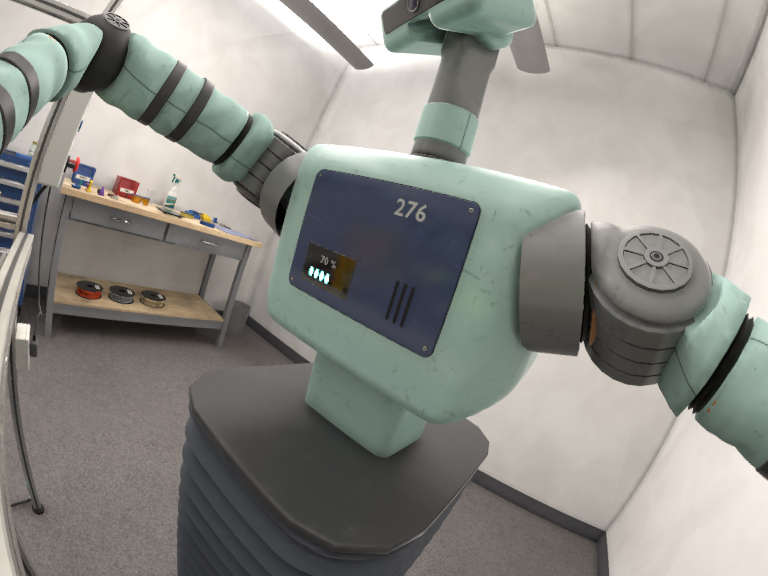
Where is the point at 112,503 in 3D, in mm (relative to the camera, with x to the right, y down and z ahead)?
(-950, 754, 715)

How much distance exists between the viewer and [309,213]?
0.343 m

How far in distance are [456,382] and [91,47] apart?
451 millimetres

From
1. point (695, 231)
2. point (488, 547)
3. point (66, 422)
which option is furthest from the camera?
point (695, 231)

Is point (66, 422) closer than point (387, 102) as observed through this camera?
Yes

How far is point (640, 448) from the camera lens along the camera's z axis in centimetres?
137.2

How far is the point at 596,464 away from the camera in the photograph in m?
1.496

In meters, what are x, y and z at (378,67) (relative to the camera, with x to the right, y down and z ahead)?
(-0.054, -2.170, 2.793)

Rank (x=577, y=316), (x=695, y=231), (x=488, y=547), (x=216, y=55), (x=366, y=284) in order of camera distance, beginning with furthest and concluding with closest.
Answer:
(x=216, y=55)
(x=695, y=231)
(x=488, y=547)
(x=366, y=284)
(x=577, y=316)

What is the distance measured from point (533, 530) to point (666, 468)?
83.3 centimetres

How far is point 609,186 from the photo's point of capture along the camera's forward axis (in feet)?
5.485

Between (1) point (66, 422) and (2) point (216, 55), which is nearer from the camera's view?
(1) point (66, 422)

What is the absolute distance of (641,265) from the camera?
0.175 metres

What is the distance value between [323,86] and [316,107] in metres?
0.242

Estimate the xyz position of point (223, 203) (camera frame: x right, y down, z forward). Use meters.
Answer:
(-1.398, -0.736, 2.615)

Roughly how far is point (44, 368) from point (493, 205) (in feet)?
6.744

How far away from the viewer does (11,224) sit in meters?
0.371

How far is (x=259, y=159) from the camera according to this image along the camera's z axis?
39.3 cm

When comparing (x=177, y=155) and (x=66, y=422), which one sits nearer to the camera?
(x=66, y=422)

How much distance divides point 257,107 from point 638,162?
2.969 meters

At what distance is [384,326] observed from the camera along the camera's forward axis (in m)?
0.289

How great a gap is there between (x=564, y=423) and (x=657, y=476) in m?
0.677

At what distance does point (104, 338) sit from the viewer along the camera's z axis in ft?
5.370
